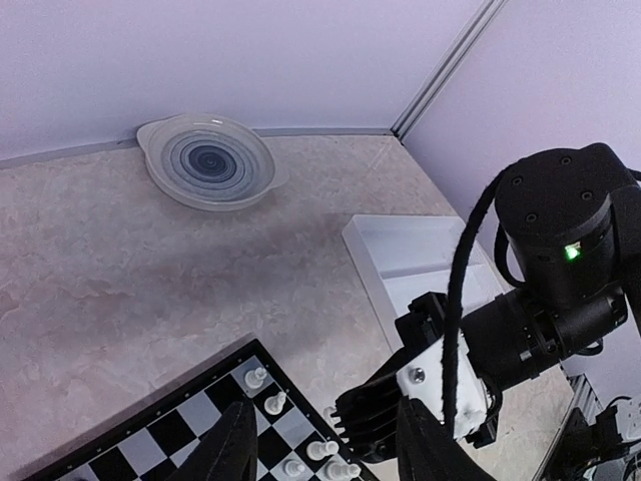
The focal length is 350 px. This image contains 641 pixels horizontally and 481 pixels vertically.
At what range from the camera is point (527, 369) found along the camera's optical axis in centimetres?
17.1

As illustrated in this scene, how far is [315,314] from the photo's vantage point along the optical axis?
1.362ft

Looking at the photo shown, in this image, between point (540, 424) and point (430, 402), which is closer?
point (430, 402)

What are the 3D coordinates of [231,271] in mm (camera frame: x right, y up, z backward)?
(-103, -34, -398)

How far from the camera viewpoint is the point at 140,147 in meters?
0.440

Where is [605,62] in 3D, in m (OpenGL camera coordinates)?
(0.530, 0.333, -0.449)

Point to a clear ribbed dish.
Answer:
[208, 161]

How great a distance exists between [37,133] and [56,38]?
0.139 meters

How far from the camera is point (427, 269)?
55.5cm

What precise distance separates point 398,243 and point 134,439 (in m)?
0.457

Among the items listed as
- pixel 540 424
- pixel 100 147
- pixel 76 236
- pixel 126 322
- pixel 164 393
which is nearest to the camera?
pixel 164 393

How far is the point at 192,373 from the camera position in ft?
1.016

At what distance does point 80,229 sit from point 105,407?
0.648 ft

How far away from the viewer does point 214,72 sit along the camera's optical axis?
17.95 inches

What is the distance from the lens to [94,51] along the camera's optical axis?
32.2 centimetres

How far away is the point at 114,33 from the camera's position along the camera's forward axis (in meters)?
0.320

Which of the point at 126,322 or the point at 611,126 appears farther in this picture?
the point at 611,126

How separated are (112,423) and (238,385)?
0.126m
